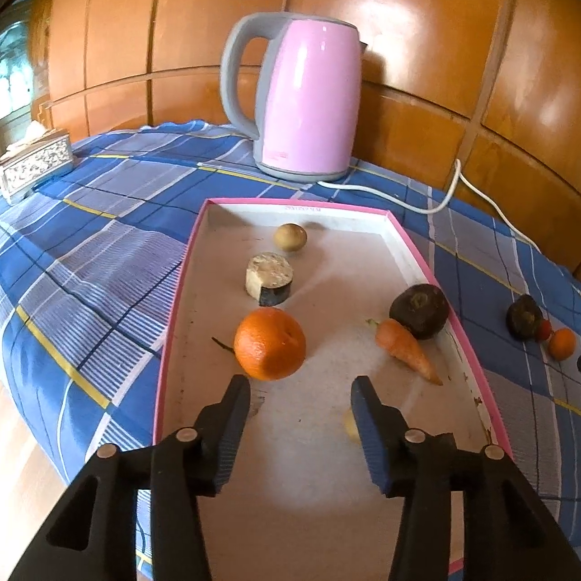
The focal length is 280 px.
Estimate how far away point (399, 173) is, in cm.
46.2
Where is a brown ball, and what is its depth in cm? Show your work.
Position in the image: (289, 236)
Opposite edges: (275, 230), (305, 245)
Span in the image = √((305 − 275)² + (245 − 230)²) = 34 px
Physical span ≈ 2.8 cm
Depth = focal length × physical span ÷ span in the image = 280 × 2.8 ÷ 34 = 23.1 cm
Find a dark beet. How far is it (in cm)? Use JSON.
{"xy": [420, 311], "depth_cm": 18.1}
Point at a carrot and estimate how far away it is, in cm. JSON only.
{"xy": [405, 351], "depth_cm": 16.9}
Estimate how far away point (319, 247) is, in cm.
25.2
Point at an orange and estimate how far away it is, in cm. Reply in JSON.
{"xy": [268, 344], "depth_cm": 13.7}
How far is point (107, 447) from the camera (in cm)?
6.2
